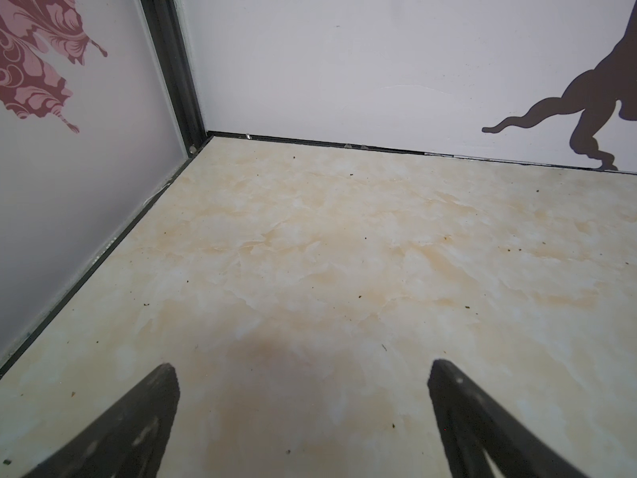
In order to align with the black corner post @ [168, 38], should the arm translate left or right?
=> left
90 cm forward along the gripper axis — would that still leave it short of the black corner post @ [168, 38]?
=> No.
